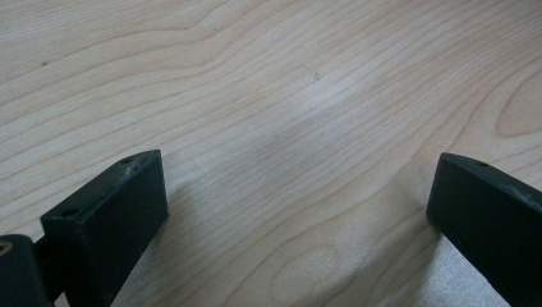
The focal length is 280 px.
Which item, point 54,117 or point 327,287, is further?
point 54,117

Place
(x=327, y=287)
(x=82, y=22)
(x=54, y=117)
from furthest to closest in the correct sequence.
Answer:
(x=82, y=22)
(x=54, y=117)
(x=327, y=287)

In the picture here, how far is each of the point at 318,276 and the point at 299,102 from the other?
6.7 centimetres

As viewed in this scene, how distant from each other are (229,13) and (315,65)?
5.3 centimetres

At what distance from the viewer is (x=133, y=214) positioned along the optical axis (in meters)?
0.070

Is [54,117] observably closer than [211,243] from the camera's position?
No

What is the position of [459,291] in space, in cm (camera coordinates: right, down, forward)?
(5.9, 4.3, 8.6)

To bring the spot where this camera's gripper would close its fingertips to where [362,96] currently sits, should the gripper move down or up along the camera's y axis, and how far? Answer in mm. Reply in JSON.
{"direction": "up", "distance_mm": 32}

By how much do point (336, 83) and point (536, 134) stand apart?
8.1 centimetres

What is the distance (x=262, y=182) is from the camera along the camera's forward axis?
3.99 inches

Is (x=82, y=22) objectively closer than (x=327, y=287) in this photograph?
No

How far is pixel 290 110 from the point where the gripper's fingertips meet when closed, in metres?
0.025

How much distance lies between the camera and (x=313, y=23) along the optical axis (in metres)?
0.136

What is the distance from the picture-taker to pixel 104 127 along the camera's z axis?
11.1 cm

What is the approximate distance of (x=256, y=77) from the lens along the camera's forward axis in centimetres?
12.2

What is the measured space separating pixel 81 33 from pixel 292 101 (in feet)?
0.356

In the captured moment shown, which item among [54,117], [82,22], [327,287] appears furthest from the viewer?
[82,22]

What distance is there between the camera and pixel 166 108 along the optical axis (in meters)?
0.115

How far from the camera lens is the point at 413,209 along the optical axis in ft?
0.319

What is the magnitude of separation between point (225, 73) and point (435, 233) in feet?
0.336

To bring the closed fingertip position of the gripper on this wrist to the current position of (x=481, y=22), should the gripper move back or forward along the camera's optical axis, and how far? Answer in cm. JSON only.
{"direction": "forward", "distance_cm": 2.4}

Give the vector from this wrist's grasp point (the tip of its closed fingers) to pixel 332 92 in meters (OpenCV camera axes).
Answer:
(0.017, -0.033, 0.005)

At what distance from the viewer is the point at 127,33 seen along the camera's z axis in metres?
0.133

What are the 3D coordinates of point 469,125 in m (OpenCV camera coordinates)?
(0.081, -0.011, 0.112)

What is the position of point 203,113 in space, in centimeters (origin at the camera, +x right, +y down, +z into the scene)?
(-2.8, -1.7, 11.4)

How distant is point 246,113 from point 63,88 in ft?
0.265

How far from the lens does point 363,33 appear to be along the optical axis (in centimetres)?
13.3
